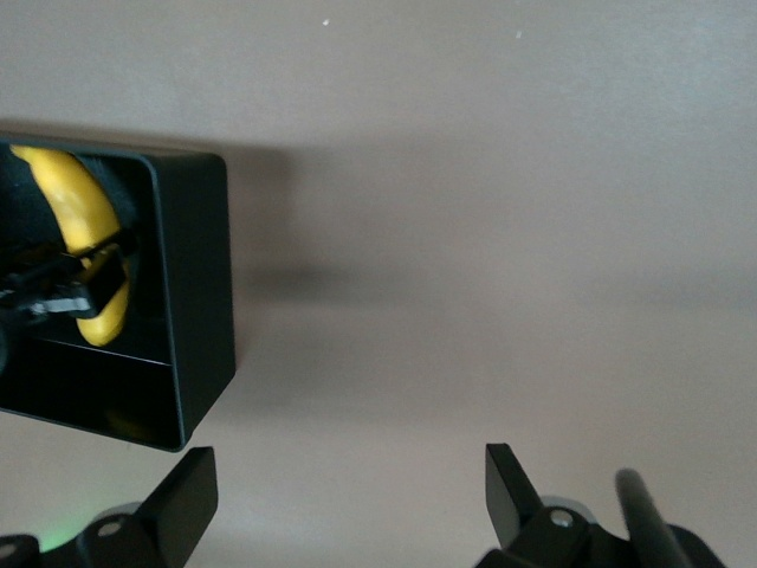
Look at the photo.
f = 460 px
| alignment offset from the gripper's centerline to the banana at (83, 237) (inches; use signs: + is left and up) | 9, 3 |
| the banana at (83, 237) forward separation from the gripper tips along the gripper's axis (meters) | 0.21 |
